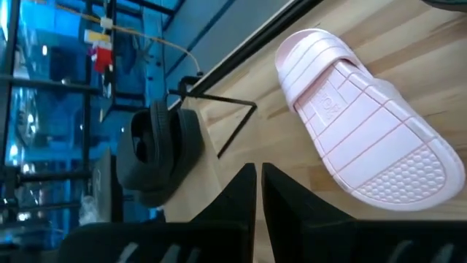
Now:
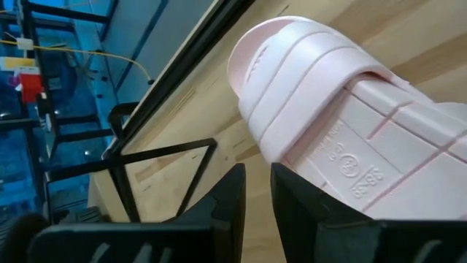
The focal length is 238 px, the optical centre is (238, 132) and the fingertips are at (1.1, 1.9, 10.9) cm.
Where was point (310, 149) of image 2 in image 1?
[311, 97]
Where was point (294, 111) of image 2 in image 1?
[306, 76]
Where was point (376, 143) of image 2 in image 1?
[340, 91]
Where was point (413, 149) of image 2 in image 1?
[353, 92]
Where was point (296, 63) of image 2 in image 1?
[312, 53]
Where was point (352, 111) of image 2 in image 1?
[333, 76]
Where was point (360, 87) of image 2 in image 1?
[339, 64]
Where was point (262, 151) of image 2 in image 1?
[286, 98]
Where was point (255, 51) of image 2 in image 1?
[293, 47]
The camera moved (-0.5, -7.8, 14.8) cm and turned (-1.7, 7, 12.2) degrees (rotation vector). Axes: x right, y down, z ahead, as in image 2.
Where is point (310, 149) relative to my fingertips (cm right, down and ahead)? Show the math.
In image 1: (311, 97)
Lens distortion: small
With the camera's turn undone = (311, 97) rotated by (1.7, -7, -12.2) degrees = (271, 80)
Disparity in y = 80 − 149 = -69 px
Pixels from centre = 80 − 132 = -52 px
Depth = (focal length × move down − pixels from centre × move ahead) ÷ disparity = (238 × (-7.8) − (-52) × 14.8) ÷ (-69) = (-1856.4 − (-769.6)) ÷ (-69) = -1086.8 ÷ (-69) = 15.8 cm
Right of the camera = (x − centre x) × depth ÷ focal length = (310 − 238) × 15.8 ÷ 238 = 4.8 cm
Down from the camera = (y − centre y) × depth ÷ focal length = (149 − 132) × 15.8 ÷ 238 = 1.1 cm
Offset = (right, down, depth) − fingertips = (4.8, 1.1, 15.8) − (1.1, 1.9, 10.9) = (3.7, -0.8, 4.9) cm
Between the fingers? no
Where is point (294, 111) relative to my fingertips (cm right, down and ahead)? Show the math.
In image 1: (306, 76)
Lens distortion: small
With the camera's turn undone = (306, 76) rotated by (1.7, -7, -12.2) degrees = (262, 60)
Disparity in y = 60 − 111 = -51 px
Pixels from centre = 60 − 132 = -72 px
Depth = (focal length × move down − pixels from centre × move ahead) ÷ disparity = (238 × (-7.8) − (-72) × 14.8) ÷ (-51) = (-1856.4 − (-1065.6)) ÷ (-51) = -790.8 ÷ (-51) = 15.5 cm
Right of the camera = (x − centre x) × depth ÷ focal length = (294 − 238) × 15.5 ÷ 238 = 3.6 cm
Down from the camera = (y − centre y) × depth ÷ focal length = (111 − 132) × 15.5 ÷ 238 = -1.4 cm
Offset = (right, down, depth) − fingertips = (3.6, -1.4, 15.5) − (1.1, 1.9, 10.9) = (2.5, -3.3, 4.6) cm
Between the fingers? no
